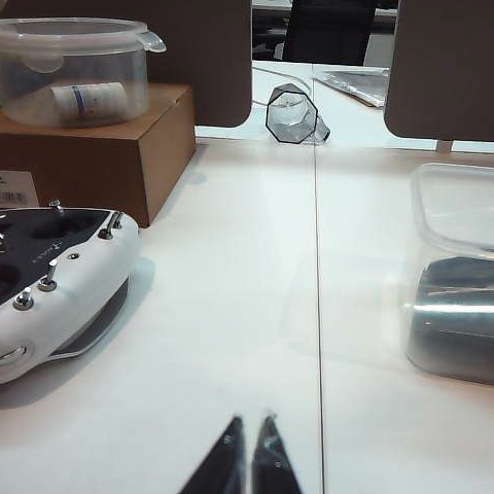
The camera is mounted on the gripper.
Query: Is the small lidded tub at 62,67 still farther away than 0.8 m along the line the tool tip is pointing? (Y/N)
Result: N
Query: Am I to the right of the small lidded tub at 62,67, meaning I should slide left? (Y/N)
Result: Y
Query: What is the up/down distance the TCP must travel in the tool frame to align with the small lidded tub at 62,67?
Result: Around 0.020 m up, I think.
